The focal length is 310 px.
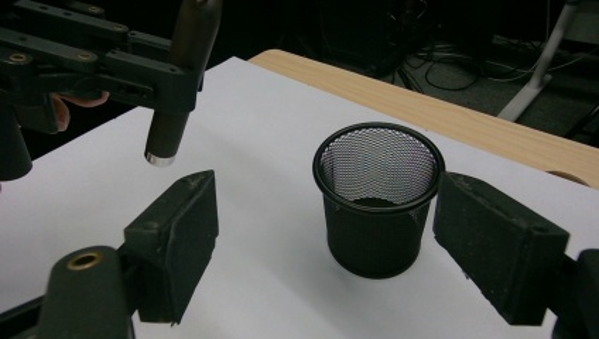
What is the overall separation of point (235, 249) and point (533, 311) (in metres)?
0.258

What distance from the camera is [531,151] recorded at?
359mm

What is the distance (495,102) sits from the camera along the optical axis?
1409mm

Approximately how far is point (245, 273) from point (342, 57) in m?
1.592

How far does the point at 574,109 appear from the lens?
1307 millimetres

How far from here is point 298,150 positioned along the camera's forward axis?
38.1 cm

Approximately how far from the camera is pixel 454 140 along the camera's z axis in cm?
35.7

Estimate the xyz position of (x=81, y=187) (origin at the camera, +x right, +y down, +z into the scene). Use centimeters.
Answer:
(-27.3, 2.3, 38.2)

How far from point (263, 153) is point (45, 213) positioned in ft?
0.866

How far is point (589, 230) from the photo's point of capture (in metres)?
0.258

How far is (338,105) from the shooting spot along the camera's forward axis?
43.9cm

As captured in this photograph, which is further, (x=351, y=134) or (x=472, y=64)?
(x=472, y=64)

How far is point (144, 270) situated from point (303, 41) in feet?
5.242

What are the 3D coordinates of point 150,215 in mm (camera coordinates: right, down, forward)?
(-33, 10, 68)

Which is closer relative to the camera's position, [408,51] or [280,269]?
[280,269]

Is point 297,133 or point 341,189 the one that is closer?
point 341,189

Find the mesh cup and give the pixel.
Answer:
(377,205)

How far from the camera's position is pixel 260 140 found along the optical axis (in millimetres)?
404
